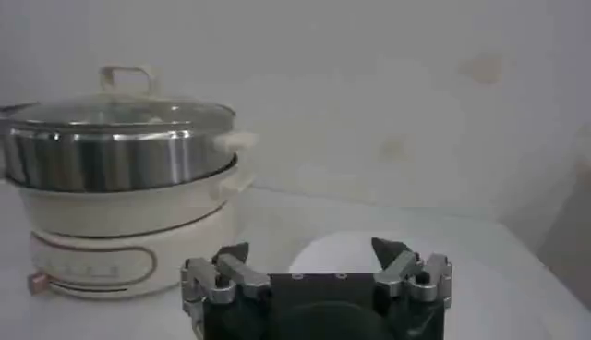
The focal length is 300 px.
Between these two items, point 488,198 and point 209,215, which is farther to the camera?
point 488,198

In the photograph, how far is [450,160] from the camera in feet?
2.138

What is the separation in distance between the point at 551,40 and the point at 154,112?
69.5cm

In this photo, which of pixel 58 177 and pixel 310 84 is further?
pixel 310 84

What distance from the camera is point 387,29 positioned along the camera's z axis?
60.9 centimetres

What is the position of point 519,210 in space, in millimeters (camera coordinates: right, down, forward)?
(483, 78, 649)

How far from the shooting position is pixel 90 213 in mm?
330

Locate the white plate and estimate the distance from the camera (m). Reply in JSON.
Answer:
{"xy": [346, 251], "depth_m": 0.487}

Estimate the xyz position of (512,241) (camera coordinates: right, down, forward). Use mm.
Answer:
(416, 129, 574)

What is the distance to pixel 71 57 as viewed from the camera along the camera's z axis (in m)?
0.801

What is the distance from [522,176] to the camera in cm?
62.8

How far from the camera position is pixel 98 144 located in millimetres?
309

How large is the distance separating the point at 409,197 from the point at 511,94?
28.8cm

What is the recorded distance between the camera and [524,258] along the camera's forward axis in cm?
51.9

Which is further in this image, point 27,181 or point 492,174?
point 492,174

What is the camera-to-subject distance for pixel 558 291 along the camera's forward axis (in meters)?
0.436

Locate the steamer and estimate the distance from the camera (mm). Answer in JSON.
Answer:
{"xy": [112, 161], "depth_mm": 317}

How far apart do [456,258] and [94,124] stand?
549mm

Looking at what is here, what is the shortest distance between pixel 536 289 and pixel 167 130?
55.1 centimetres
